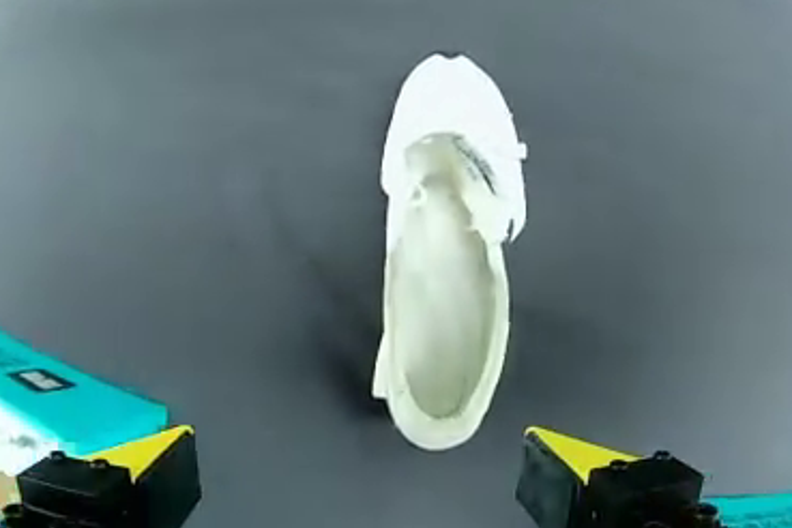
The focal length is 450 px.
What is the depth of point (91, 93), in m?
0.430
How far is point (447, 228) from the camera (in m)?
0.266
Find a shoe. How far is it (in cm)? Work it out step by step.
Location: (447, 265)
Edge pixels: (386, 250), (506, 255)
Apparent span = √((506 − 386)² + (255 − 250)²) = 120 px
Physical span ≈ 7.0 cm
Depth = focal length × physical span ÷ apparent span = 450 × 7.0 ÷ 120 = 26.2 cm
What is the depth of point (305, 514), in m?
0.353
